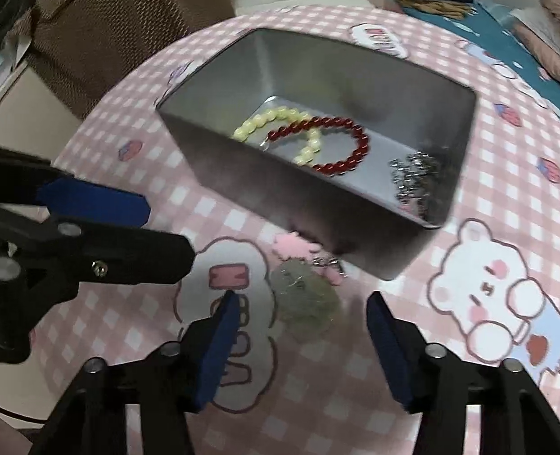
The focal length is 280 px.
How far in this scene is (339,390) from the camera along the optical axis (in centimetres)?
11.9

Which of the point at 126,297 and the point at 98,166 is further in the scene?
the point at 98,166

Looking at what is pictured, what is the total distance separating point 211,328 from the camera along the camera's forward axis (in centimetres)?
8.8

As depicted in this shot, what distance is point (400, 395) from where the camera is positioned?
0.212ft

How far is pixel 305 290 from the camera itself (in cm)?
14.0

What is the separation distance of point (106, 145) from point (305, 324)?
0.781ft

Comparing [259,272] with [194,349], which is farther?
[259,272]

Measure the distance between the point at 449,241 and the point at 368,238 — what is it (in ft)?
0.231

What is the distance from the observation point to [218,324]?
0.090 meters

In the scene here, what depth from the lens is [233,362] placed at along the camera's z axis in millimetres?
132

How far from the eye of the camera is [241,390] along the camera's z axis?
0.125 meters

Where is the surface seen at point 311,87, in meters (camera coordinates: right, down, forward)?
(0.021, -0.098, 0.176)

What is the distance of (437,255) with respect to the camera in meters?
0.139

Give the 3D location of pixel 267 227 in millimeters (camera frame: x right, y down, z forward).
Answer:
(-7, 0, 162)

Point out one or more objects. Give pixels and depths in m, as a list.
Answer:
- pink charm [294,247]: 0.151 m
- round green pendant [307,299]: 0.137 m

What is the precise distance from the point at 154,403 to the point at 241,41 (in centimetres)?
18.5

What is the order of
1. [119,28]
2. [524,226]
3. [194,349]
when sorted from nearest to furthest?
[194,349], [524,226], [119,28]

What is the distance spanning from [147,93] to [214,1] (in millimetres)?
680
